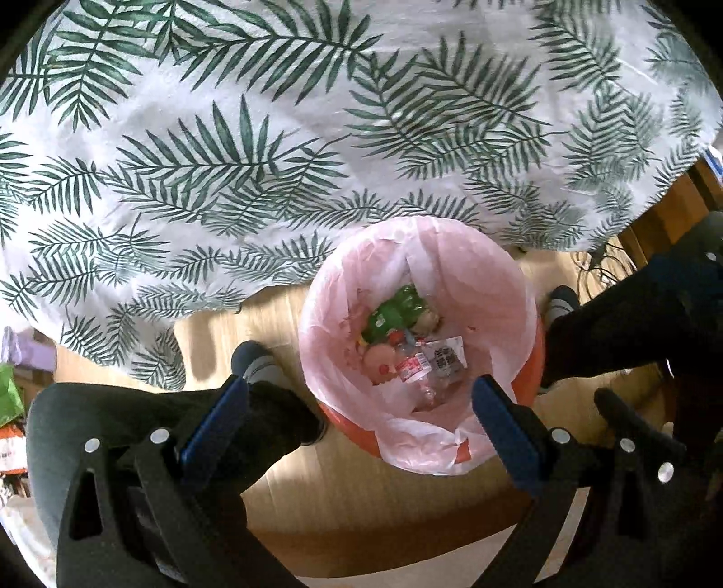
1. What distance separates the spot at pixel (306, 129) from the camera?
~15.9 cm
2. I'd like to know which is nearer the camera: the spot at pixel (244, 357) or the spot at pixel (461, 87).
the spot at pixel (461, 87)
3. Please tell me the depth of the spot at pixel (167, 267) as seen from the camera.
~26.9 cm
